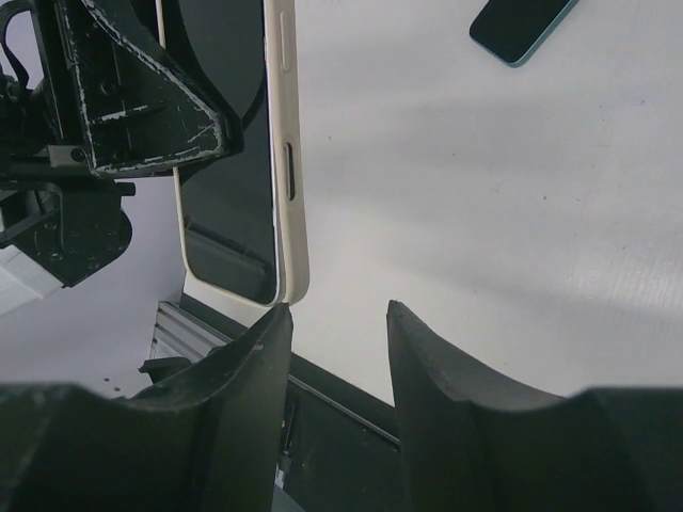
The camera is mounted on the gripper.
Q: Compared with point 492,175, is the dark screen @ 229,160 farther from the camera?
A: no
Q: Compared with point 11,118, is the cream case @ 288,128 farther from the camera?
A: no
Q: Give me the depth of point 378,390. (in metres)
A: 0.432 m
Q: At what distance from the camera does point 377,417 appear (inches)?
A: 16.9 in
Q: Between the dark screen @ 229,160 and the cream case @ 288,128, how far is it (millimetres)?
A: 32 mm
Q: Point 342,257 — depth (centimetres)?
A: 48.0 cm
